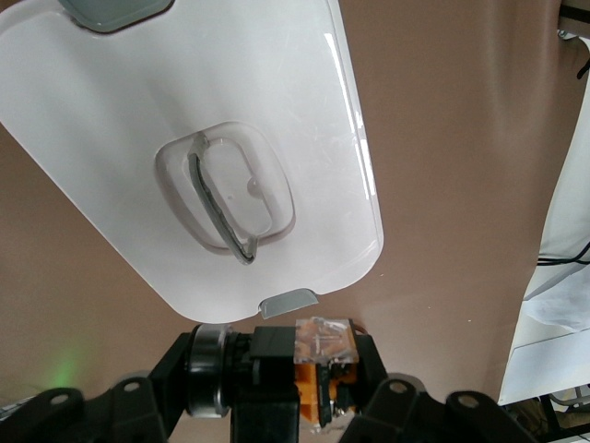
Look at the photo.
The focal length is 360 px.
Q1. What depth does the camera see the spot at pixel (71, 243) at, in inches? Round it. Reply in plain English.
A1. In this image, the depth of the spot at pixel (71, 243) is roughly 19 inches.

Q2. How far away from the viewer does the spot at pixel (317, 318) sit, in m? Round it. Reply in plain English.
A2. Measured from the camera, the spot at pixel (317, 318) is 0.16 metres away.

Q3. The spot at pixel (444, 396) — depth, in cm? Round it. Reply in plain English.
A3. The distance from the camera to the spot at pixel (444, 396) is 100 centimetres.

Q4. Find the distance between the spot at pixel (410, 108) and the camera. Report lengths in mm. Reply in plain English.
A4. Looking through the camera, the spot at pixel (410, 108) is about 430 millimetres away.

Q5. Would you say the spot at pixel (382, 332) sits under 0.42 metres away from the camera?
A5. no

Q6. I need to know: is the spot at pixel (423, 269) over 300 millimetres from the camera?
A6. yes

